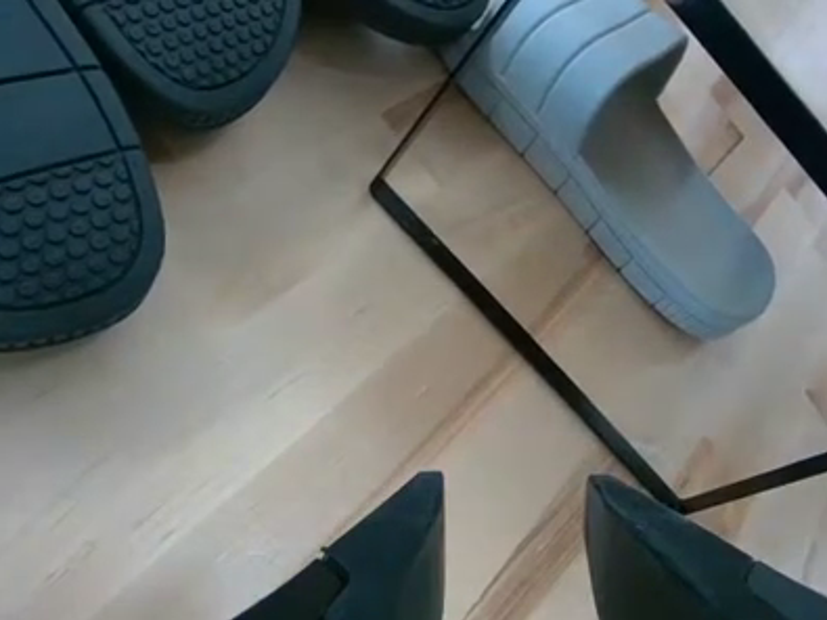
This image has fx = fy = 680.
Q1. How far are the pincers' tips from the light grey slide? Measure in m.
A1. Distance is 0.261 m.

